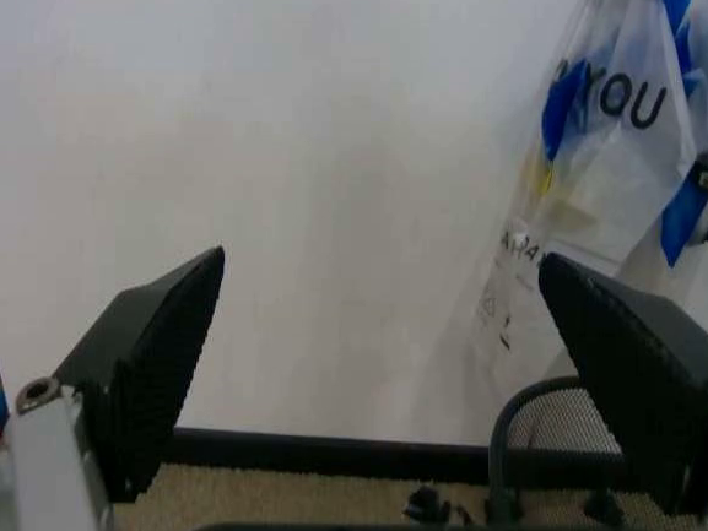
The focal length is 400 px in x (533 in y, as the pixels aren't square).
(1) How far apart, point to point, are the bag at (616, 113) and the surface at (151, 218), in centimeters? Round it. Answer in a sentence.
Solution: The bag at (616, 113) and the surface at (151, 218) sit about 53 centimeters from each other.
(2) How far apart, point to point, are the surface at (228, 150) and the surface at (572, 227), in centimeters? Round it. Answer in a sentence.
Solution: The surface at (228, 150) and the surface at (572, 227) sit about 40 centimeters from each other.
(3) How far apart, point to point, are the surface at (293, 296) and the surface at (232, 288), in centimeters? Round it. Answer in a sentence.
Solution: The surface at (293, 296) and the surface at (232, 288) sit about 8 centimeters from each other.
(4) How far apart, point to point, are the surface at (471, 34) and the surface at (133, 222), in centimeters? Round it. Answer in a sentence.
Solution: The surface at (471, 34) and the surface at (133, 222) sit about 44 centimeters from each other.
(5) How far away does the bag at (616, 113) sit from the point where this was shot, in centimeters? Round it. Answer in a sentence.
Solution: The camera sees the bag at (616, 113) at a depth of 40 centimeters.
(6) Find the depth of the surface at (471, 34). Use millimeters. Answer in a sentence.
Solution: Seen from the camera, the surface at (471, 34) lies at a depth of 434 millimeters.
